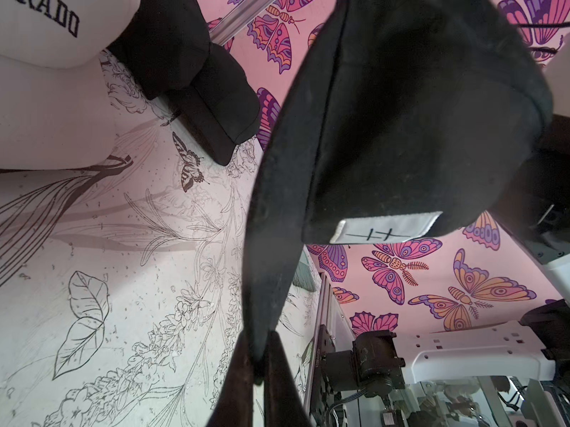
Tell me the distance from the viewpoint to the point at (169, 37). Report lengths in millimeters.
295 millimeters

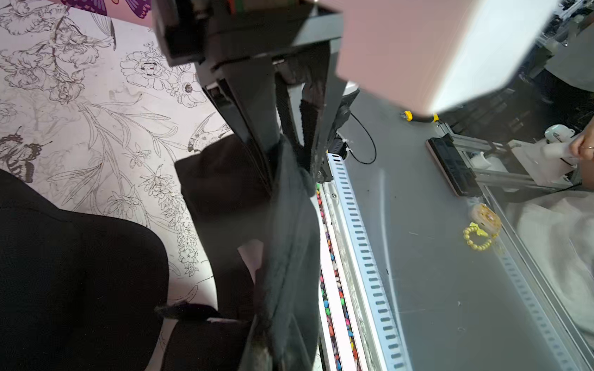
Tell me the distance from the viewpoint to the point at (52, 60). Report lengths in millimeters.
371 millimeters

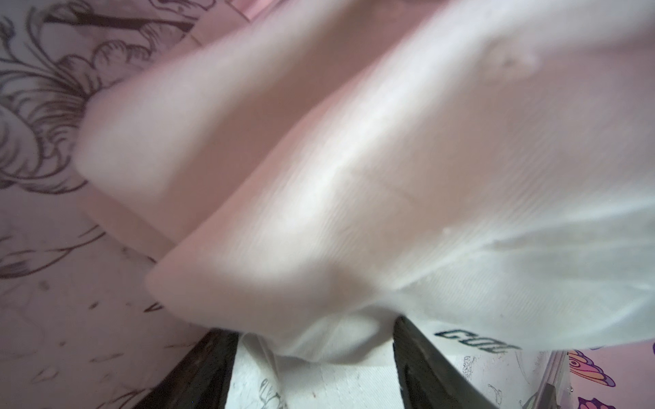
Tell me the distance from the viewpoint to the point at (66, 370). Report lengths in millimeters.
69 millimeters

